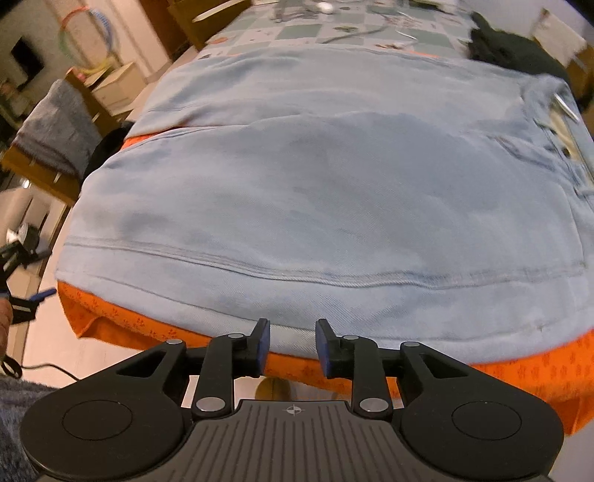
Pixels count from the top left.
Q: what depth is the point at (357, 130) at
In millimetres, please.
A: 247
Q: What's the z-distance of the point at (238, 89) from the camera? In millimetres, please.
A: 365
Q: I need to know which is nearer the camera, the point at (156, 52) or the point at (313, 307).
A: point at (313, 307)
Q: Could you estimate how far the point at (497, 235) is from the camera? In millimetres, please.
A: 190
Q: How far is the point at (357, 130) from the point at (78, 142)? In millimetres, please.
A: 923
